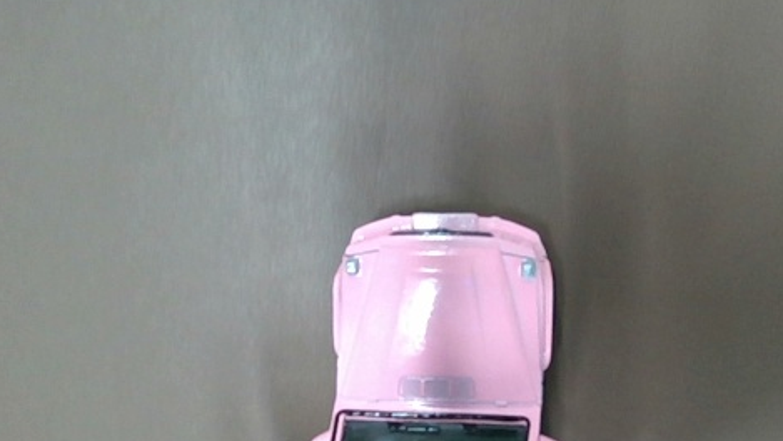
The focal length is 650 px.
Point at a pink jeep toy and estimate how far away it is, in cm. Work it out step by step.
Location: (441, 296)
Edge pixels: (334, 344), (549, 351)
Span in pixels = √((549 − 334)² + (351 − 344)²) = 215 px
Physical span ≈ 4.8 cm
Depth = focal length × physical span / span in pixels = 650 × 4.8 / 215 = 14.5 cm
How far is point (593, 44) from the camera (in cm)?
16.4
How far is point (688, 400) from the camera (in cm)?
17.8
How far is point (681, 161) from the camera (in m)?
0.169
